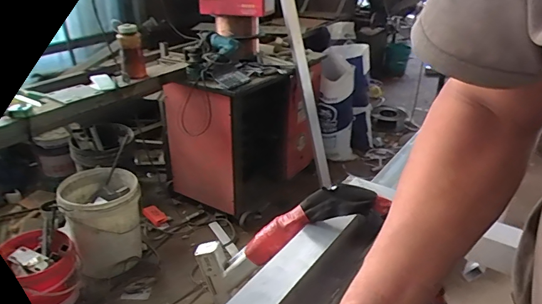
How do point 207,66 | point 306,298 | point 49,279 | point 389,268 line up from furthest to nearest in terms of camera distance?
1. point 207,66
2. point 49,279
3. point 306,298
4. point 389,268

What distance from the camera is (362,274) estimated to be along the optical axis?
36.5 centimetres

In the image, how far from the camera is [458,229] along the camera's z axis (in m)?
0.352

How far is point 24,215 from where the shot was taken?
6.659ft

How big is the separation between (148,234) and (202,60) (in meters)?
0.884

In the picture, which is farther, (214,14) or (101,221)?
(214,14)

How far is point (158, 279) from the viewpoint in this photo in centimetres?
169.7

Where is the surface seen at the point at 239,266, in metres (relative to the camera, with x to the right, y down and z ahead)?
(-0.053, 0.192, 0.671)

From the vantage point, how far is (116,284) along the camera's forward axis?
1.647 meters

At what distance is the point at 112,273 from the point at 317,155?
1.382 meters

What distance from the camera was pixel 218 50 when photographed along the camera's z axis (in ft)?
6.065

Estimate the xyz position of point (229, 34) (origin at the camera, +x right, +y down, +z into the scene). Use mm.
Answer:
(-209, -596, 2052)

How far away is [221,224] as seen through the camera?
2088mm

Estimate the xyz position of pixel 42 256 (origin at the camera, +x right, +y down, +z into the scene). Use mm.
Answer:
(-853, 389, 1488)

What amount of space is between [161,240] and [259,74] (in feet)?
3.041

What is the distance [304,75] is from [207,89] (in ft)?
2.257

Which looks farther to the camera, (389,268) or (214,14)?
(214,14)

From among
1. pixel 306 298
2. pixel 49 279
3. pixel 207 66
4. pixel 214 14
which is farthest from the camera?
pixel 214 14

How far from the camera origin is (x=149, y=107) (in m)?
2.636

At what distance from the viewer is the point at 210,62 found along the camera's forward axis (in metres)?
1.802

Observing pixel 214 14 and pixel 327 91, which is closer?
pixel 214 14

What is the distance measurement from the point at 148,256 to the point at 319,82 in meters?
1.320

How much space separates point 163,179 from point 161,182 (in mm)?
35
